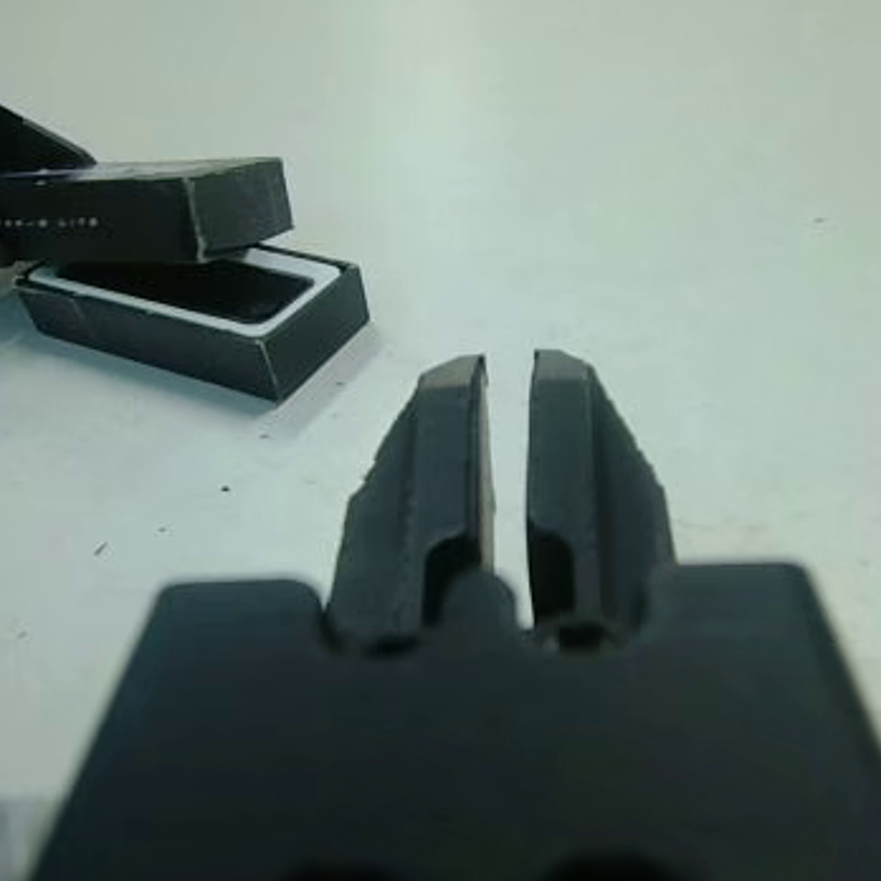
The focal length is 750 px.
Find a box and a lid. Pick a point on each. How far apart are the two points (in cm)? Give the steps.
Box: at (213, 327), depth ≈ 21.8 cm
Lid: at (137, 206), depth ≈ 23.2 cm
Gap across the image ≈ 4.8 cm
Depth gap = 23.2 - 21.8 = 1.4 cm
Distance = sqrt(gap across the image^2 + depth gap^2) = sqrt(4.8^2 + 1.4^2) = 5.0 cm
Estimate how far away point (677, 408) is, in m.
0.21
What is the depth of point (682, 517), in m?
0.18
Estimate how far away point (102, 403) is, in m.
0.23
